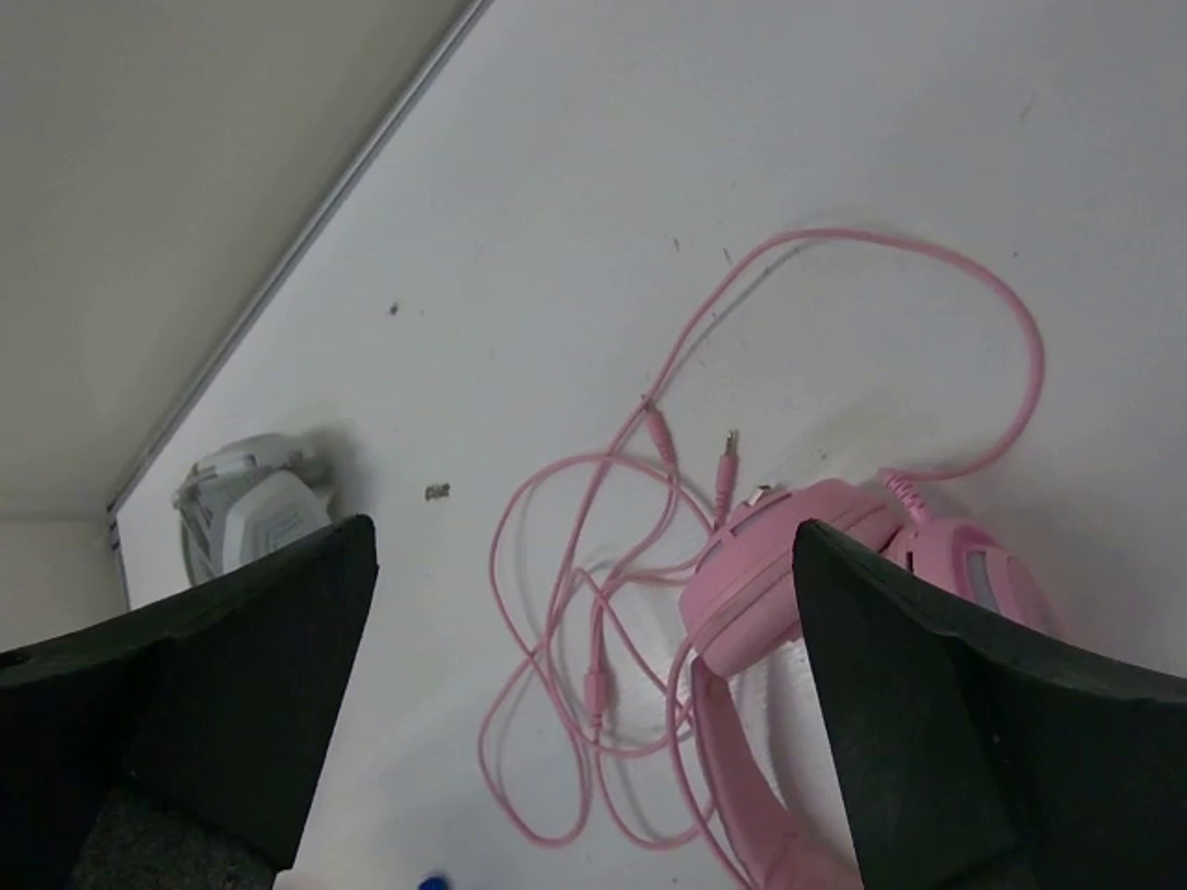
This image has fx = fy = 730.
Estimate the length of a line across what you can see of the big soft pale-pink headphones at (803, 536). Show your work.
Real size ≈ 41.0 cm
Endpoints: (568, 843), (1000, 282)
Apparent size = √((1000 - 568)² + (843 - 282)²) = 708 px
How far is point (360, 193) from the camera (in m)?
0.665
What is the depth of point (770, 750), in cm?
38.7
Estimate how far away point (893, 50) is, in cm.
38.1
